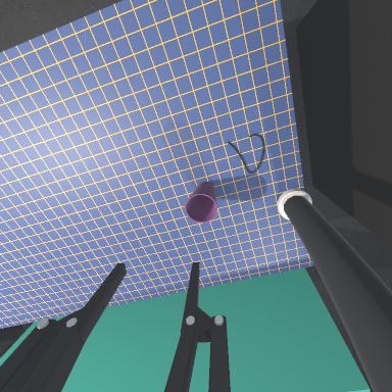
What depth does the camera see the point at x=82, y=229 at?
[A] 347 millimeters
[B] 625 millimeters
Answer: B
What's the distance to the point at x=323, y=328 from the camera position?
[A] 4502 millimeters
[B] 1088 millimeters
[C] 535 millimeters
[D] 2214 millimeters
Answer: C
For this photo, is the cup seen at x=201, y=203 or the point at x=348, y=269 closer to the camera?
[A] the point at x=348, y=269
[B] the cup seen at x=201, y=203
Answer: A
does the camera sit more than 1000 millimeters from the point at x=248, y=284
[A] Yes
[B] No
Answer: B
Guess how far the point at x=67, y=345 is from the lens.
[A] 70 millimeters
[B] 99 millimeters
Answer: B
Tell me the distance between the camera and the point at x=149, y=55.
[A] 788 millimeters
[B] 415 millimeters
[C] 218 millimeters
[D] 115 millimeters
Answer: B
How far is the cup seen at x=201, y=203 from the point at x=67, y=345?
[A] 205 millimeters
[B] 404 millimeters
Answer: B
Where along the depth axis is the point at x=288, y=389, counting from the camera?
[A] 281 millimeters
[B] 173 millimeters
[C] 742 millimeters
[D] 456 millimeters
Answer: D
